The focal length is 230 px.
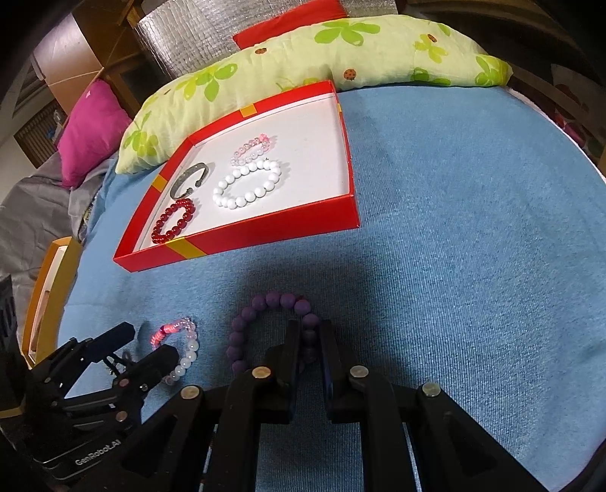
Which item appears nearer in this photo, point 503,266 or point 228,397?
point 228,397

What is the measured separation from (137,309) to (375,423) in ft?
0.767

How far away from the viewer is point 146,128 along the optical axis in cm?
31.8

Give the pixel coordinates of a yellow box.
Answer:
[49,288]

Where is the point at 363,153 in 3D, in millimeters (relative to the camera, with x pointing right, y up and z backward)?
(51, 103, -189)

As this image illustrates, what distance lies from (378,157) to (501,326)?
0.163 metres

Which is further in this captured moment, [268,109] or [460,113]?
[268,109]

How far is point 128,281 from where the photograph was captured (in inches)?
8.62

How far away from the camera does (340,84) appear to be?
0.264m

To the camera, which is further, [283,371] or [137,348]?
[137,348]

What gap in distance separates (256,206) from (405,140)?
6.08 inches

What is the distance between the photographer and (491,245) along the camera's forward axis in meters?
0.113

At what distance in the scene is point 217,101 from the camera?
290mm

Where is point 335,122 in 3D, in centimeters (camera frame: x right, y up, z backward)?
(3.2, 16.4, -22.6)

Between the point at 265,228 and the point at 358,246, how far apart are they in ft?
0.202

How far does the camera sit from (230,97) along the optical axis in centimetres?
28.6

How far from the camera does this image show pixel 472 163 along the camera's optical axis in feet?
0.490

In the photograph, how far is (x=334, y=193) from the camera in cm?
16.9

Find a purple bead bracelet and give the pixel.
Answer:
[280, 300]
